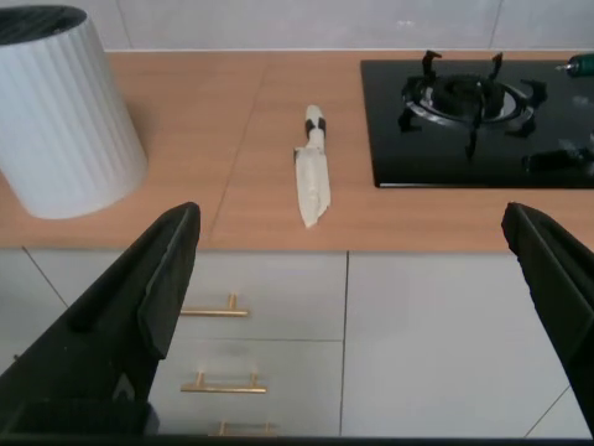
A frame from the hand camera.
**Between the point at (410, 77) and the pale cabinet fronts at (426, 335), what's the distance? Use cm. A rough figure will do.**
approximately 46 centimeters

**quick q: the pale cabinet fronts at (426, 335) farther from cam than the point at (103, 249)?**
yes

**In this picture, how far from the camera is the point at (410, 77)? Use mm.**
approximately 729 millimeters

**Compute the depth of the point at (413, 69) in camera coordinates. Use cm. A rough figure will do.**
approximately 77 centimeters

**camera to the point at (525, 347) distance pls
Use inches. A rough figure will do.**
approximately 24 inches

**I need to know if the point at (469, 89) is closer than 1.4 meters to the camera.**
yes

